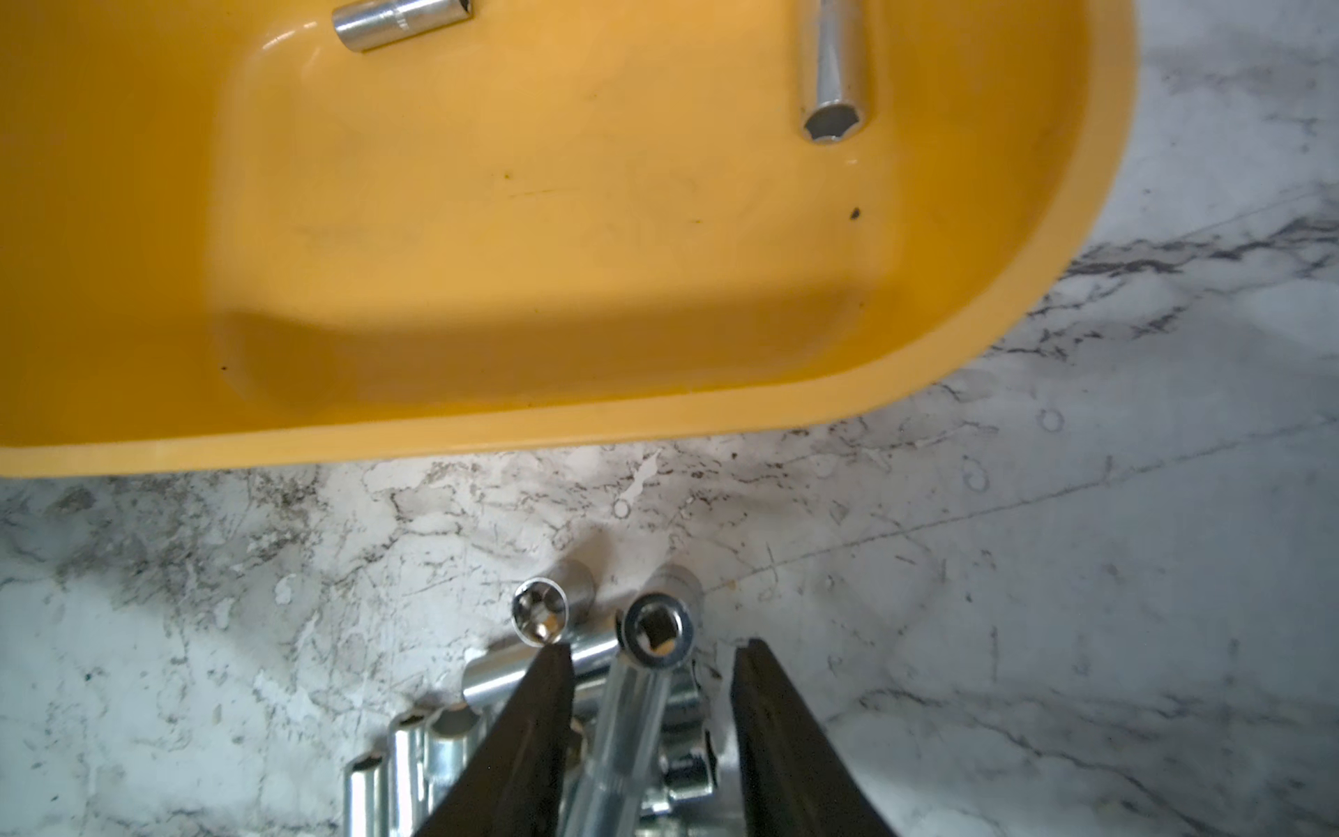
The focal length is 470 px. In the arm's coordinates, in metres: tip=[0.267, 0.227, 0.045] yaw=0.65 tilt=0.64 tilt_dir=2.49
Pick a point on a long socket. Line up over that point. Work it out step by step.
Long socket: pixel (653, 642)
Going straight down, the gripper lands at: (665, 658)
Offset right in the image ~ -0.003 m
Offset up in the image ~ 0.002 m
Image right, in the arm's axes = (cos(yaw), sin(yaw)) = (cos(0.65), sin(0.65)) = (0.796, 0.605)
Image up, in the arm's axes = (-sin(yaw), cos(yaw)) = (-0.605, 0.796)
Move = offset right * image right + offset up * image up = -0.003 * (0.796, 0.605) + 0.002 * (-0.605, 0.796) = (-0.004, 0.000) m
Target = tip + move = (0.267, 0.227) + (-0.004, 0.000) = (0.263, 0.227) m
Distance to move = sqrt((-0.004)**2 + 0.000**2) = 0.004 m
Lined up to begin with (within 0.02 m)? 0.004 < 0.02, so yes
